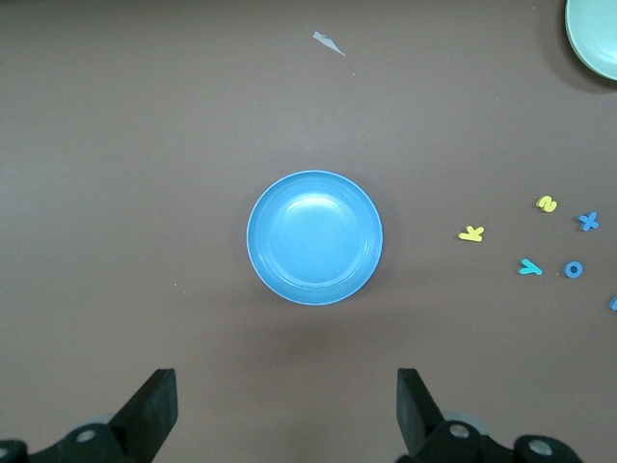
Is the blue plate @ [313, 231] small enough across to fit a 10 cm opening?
Nope

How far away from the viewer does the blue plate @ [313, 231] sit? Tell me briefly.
Looking through the camera, the blue plate @ [313, 231] is about 0.559 m away.

